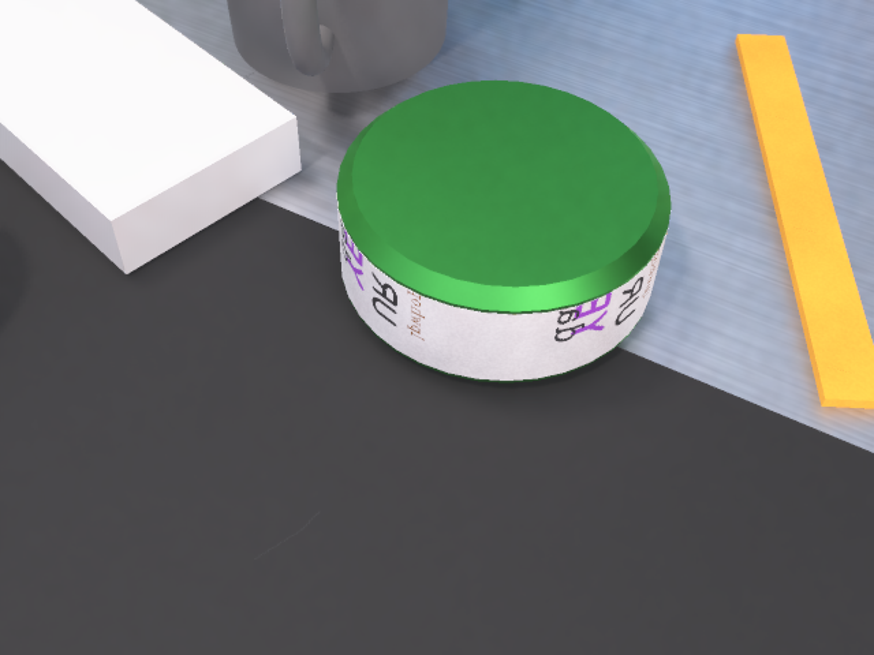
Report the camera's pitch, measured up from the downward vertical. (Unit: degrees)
40
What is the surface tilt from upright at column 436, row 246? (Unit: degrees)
90
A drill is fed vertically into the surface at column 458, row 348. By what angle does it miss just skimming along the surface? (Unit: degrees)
0
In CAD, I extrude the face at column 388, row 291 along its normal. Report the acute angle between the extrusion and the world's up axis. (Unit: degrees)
90
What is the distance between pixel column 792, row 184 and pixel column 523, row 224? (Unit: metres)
0.105
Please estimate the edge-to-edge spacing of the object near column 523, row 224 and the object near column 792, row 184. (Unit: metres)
0.040
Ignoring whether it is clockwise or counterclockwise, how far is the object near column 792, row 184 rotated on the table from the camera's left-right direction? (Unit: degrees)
88
